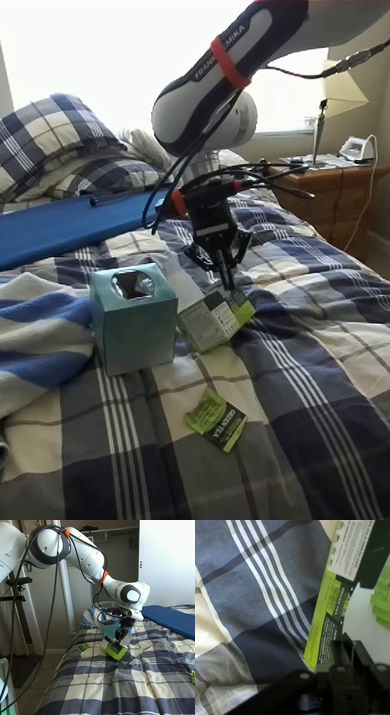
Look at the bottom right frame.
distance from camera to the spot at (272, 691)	4 in
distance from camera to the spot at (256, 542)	11 in
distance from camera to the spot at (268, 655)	11 in
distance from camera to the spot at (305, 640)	11 in
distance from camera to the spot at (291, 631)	11 in
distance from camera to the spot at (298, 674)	5 in
